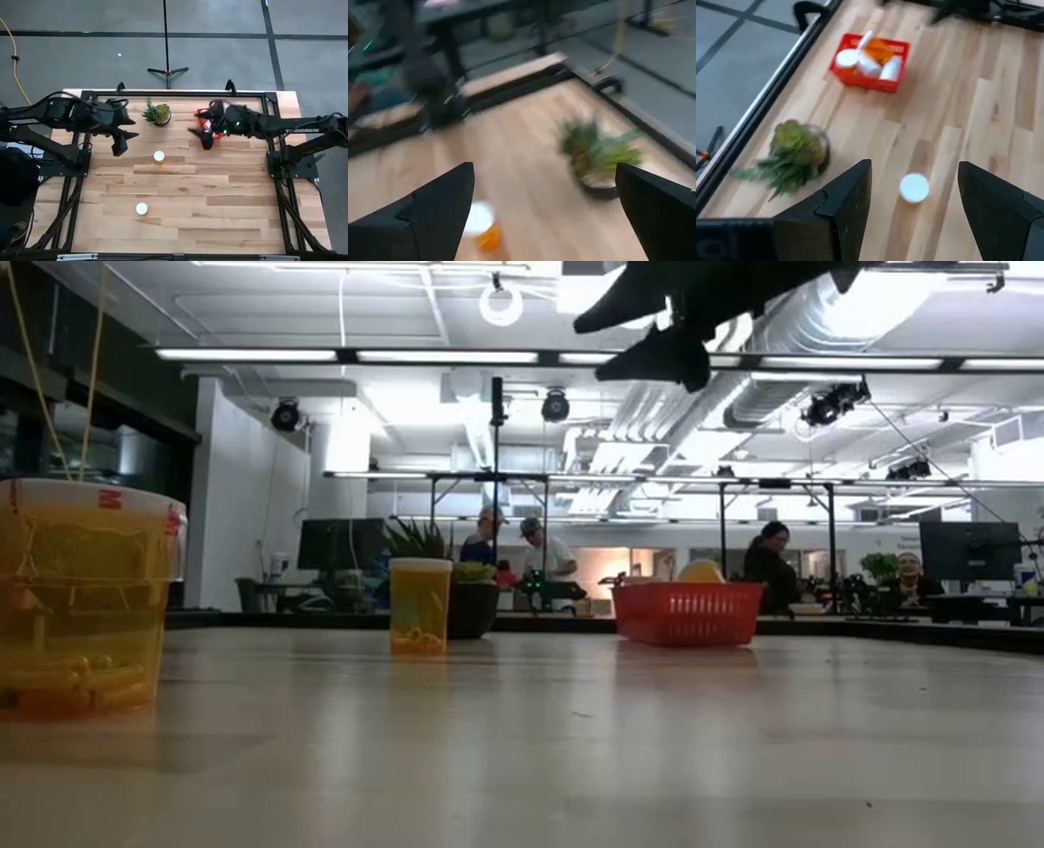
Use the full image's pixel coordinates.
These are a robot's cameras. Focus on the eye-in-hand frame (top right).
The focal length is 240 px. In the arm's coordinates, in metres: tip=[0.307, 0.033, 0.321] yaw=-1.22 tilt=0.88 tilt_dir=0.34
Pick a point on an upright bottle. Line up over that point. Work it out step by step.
Upright bottle: pixel (914, 186)
Spot straight below the gripper: (902, 242)
Gap right in the picture ≈ 0.019 m
Gap up in the picture ≈ 0.072 m
Picture right, in the arm's axes = (cos(yaw), sin(yaw)) = (cos(-1.22), sin(-1.22)) = (0.344, -0.939)
Picture up, in the arm's axes = (-sin(yaw), cos(yaw)) = (0.939, 0.344)
Move = gap right × picture right + gap up × picture up = 0.019 × (0.344, -0.939) + 0.072 × (0.939, 0.344) = (0.074, 0.007) m
Goal = tip + move = (0.307, 0.033) + (0.074, 0.007) = (0.381, 0.040) m
Distance to move = √(0.074² + 0.007²) = 0.074 m
Lined up already (within 0.02 m)? 0.074 ≥ 0.02, so no
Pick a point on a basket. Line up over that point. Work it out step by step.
Basket: pixel (869, 61)
Spot straight below the gripper: (902, 242)
Gap right in the picture ≈ -0.068 m
Gap up in the picture ≈ 0.335 m
Picture right, in the arm's axes = (cos(yaw), sin(yaw)) = (cos(-1.22), sin(-1.22)) = (0.344, -0.939)
Picture up, in the arm's axes = (-sin(yaw), cos(yaw)) = (0.939, 0.344)
Move = gap right × picture right + gap up × picture up = -0.068 × (0.344, -0.939) + 0.335 × (0.939, 0.344) = (0.291, 0.179) m
Goal = tip + move = (0.307, 0.033) + (0.291, 0.179) = (0.598, 0.212) m
Distance to move = √(0.291² + 0.179²) = 0.342 m
Lined up already (within 0.02 m)? 0.342 ≥ 0.02, so no
